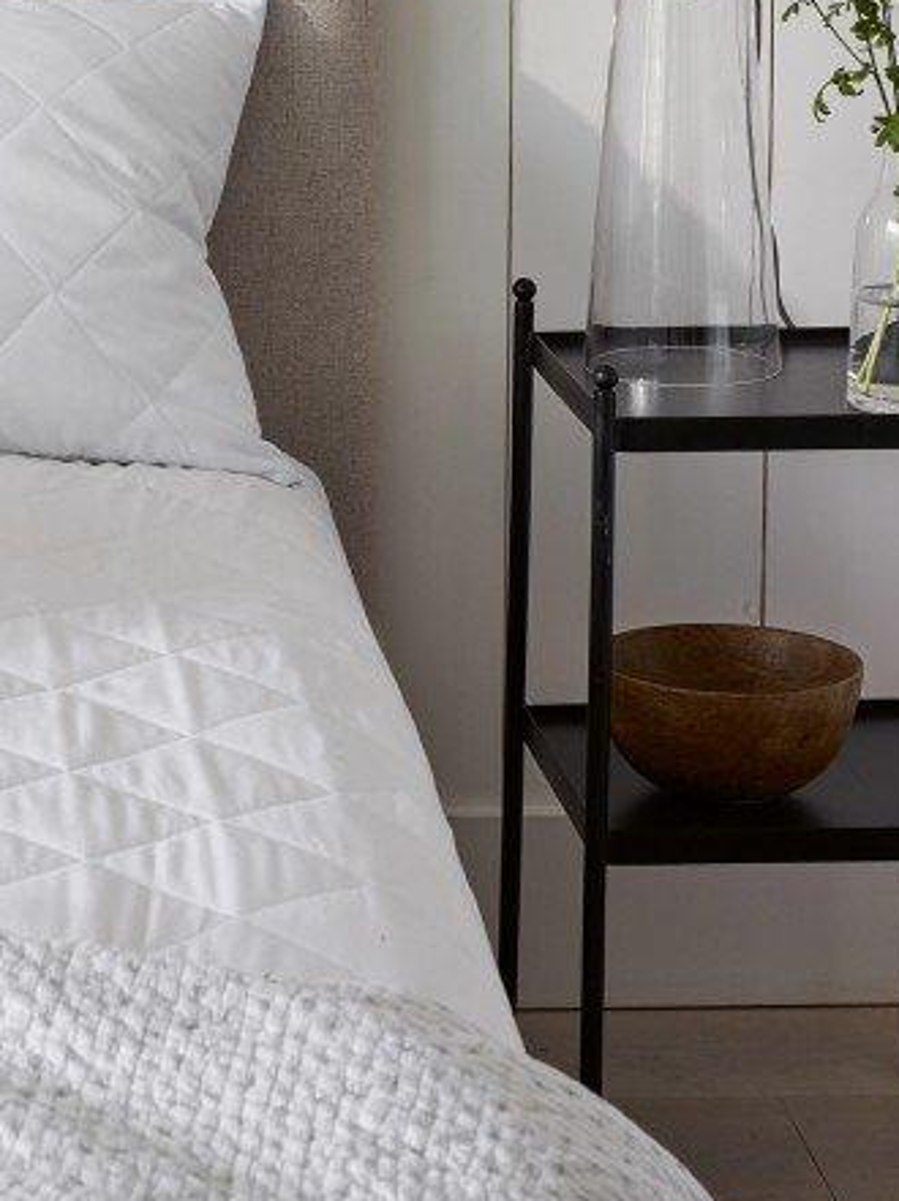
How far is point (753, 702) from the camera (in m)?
3.97
